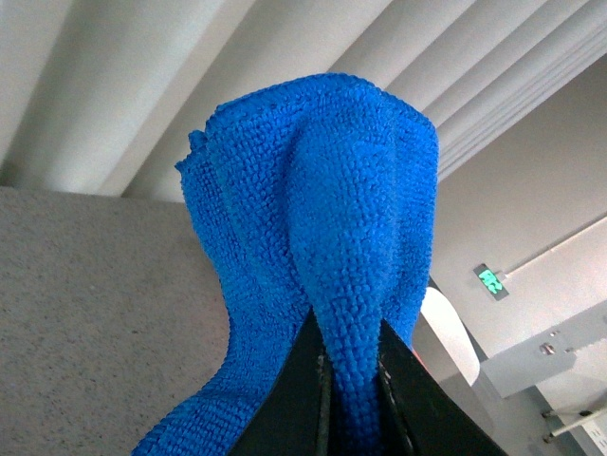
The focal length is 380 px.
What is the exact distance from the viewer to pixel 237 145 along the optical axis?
0.340 feet

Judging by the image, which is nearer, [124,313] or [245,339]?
[245,339]

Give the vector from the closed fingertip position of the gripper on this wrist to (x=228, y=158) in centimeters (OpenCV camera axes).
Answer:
(-3.0, -4.2, 0.3)

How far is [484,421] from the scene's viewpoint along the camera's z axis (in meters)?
1.068

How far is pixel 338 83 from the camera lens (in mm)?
110

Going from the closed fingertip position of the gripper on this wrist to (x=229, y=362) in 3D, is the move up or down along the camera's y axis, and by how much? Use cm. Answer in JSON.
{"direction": "down", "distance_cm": 2.2}

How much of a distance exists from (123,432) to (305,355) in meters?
0.361

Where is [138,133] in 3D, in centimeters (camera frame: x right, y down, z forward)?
(-19.6, -12.0, 45.0)

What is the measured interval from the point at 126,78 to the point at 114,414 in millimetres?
338

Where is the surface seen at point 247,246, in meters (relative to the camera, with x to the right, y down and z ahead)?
(-0.016, 0.004, 0.110)

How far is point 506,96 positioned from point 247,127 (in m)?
0.888

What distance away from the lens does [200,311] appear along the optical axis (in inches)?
20.24

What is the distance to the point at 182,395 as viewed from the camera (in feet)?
1.364

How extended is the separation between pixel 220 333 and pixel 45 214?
25.8cm

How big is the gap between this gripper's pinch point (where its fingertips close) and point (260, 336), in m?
0.032

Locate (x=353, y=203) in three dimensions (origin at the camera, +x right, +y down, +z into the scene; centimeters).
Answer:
(1.2, -0.7, 8.8)

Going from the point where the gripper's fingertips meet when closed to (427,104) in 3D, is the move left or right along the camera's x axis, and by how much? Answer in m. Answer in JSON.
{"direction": "right", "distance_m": 0.226}

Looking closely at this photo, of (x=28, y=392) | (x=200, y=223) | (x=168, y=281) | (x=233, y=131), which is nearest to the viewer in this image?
(x=233, y=131)

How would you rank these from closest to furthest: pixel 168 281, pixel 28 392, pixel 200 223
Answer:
pixel 200 223 < pixel 28 392 < pixel 168 281

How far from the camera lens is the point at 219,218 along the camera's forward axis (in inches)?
4.76

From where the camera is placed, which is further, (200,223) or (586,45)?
(586,45)

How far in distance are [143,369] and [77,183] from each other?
0.828 feet

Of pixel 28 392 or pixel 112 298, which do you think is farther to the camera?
pixel 112 298

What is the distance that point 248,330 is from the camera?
125mm

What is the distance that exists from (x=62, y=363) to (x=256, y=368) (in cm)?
31.9

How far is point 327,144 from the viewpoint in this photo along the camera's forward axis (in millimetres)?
100

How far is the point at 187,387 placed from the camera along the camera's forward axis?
1.398ft
